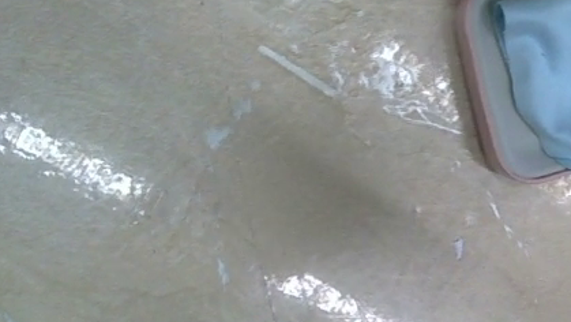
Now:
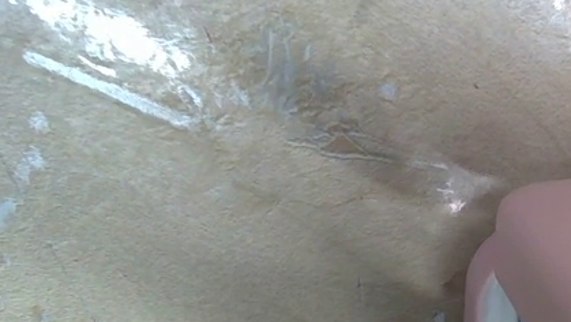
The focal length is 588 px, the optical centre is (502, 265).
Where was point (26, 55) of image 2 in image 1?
[259, 47]
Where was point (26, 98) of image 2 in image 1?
[252, 71]
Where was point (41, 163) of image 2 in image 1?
[249, 108]
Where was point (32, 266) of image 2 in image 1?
[223, 174]
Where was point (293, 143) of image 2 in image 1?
[388, 113]
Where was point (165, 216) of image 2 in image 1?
[308, 150]
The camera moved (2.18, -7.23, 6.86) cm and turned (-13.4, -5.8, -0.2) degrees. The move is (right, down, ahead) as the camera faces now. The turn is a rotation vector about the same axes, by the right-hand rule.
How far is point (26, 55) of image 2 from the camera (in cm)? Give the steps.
In image 1: (259, 47)
Lens distortion: too large to triangulate
Depth by eye ≈ 9.5 cm
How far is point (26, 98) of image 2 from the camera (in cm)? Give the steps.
In image 1: (252, 71)
Lens distortion: too large to triangulate
Depth by eye ≈ 9.8 cm
